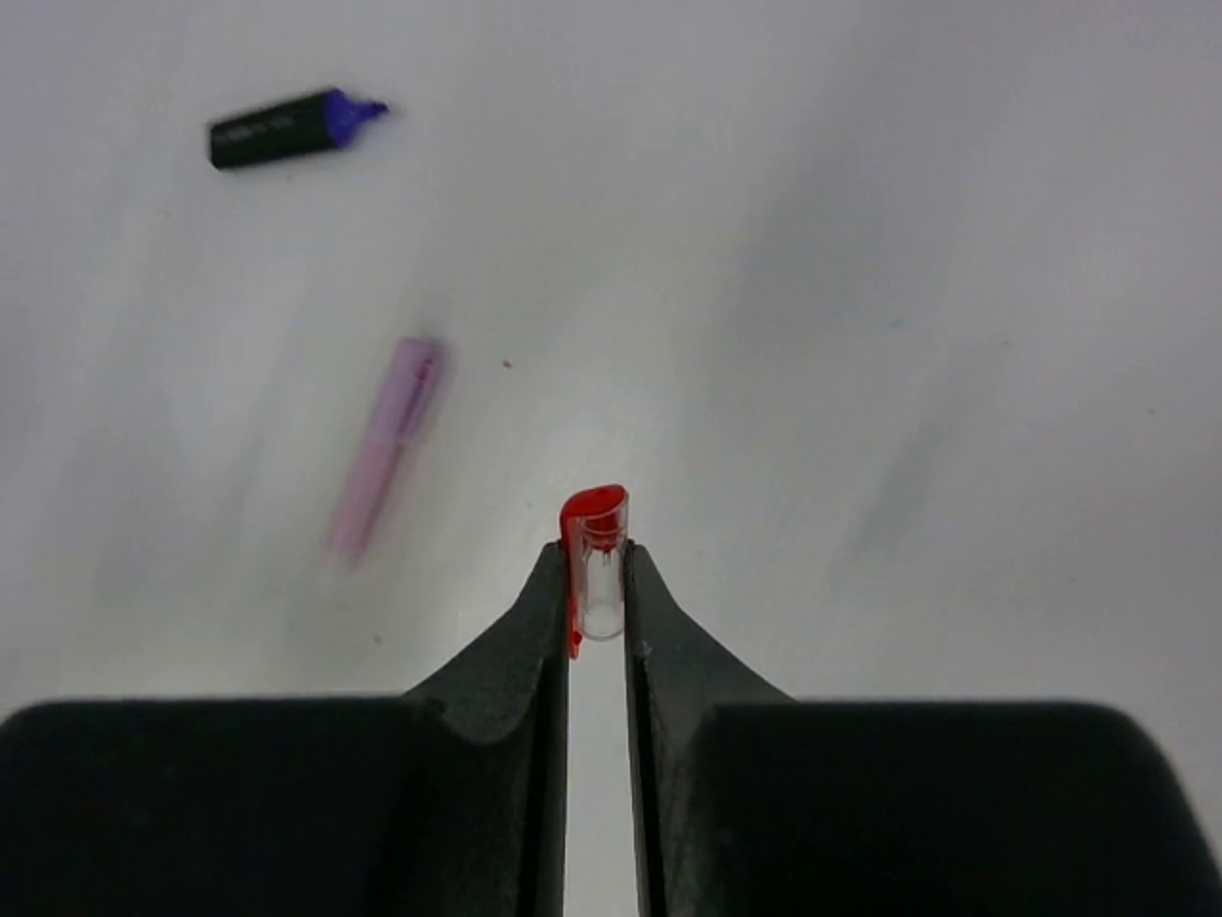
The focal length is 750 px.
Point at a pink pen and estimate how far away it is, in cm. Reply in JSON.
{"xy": [409, 383], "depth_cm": 31.6}
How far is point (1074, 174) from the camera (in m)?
0.256
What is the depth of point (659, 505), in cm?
29.9
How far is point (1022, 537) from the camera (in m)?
0.260
